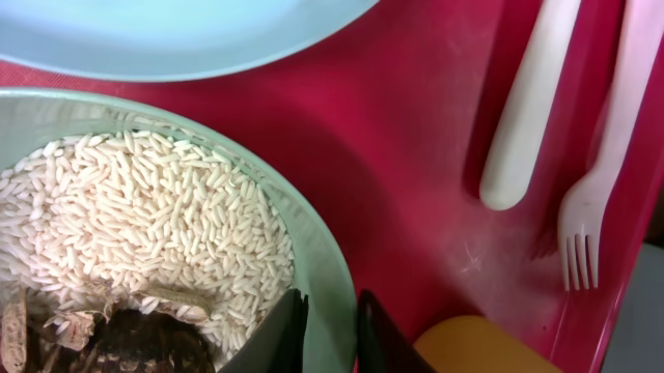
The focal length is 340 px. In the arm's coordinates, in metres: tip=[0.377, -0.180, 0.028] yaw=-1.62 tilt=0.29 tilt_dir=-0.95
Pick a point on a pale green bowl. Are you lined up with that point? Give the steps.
Pale green bowl: pixel (316, 264)
Going straight down, the gripper lands at: (329, 306)
Gap right in the picture: about -0.001 m
Gap up in the picture: about 0.010 m
Picture right, in the arm's axes = (cos(yaw), sin(yaw)) = (cos(-1.62), sin(-1.62)) = (-0.049, -0.999)
Picture up, in the arm's axes = (-sin(yaw), cos(yaw)) = (0.999, -0.049)
Move = gap right * picture right + gap up * picture up = -0.001 * (-0.049, -0.999) + 0.010 * (0.999, -0.049) = (0.010, 0.001) m
Goal = tip + move = (0.377, -0.180) + (0.010, 0.001) = (0.387, -0.179) m
Distance to move = sqrt(0.010^2 + 0.001^2) = 0.010 m
Lined up (within 0.02 m)? 0.010 < 0.02, so yes
